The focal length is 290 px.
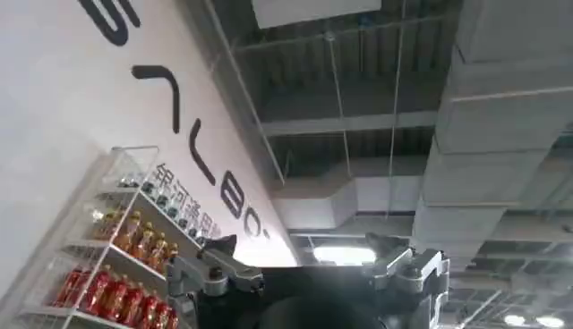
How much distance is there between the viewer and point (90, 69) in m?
0.493

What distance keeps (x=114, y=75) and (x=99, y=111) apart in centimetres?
8.2

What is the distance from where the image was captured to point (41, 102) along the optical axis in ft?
1.356

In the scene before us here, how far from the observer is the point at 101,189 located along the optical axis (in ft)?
1.599

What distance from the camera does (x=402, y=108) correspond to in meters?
1.050

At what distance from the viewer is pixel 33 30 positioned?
408 mm

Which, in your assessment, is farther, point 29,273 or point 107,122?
point 107,122

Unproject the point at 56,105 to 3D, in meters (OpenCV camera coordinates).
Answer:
(-0.334, -0.089, 0.433)

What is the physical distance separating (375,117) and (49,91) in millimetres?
955

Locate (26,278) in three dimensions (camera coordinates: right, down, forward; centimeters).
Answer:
(-32.9, 14.9, 37.5)

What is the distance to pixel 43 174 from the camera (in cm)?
41.0

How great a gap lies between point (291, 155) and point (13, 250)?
3.973 feet

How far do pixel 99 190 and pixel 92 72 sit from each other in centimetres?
20.4

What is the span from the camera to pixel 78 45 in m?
0.473

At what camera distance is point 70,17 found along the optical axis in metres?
0.459

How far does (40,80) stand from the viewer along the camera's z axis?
414mm

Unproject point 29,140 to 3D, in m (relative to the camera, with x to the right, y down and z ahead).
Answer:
(-0.343, -0.032, 0.394)

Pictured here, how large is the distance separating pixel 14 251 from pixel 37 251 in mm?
25

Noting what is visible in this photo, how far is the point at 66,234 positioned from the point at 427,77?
1166mm
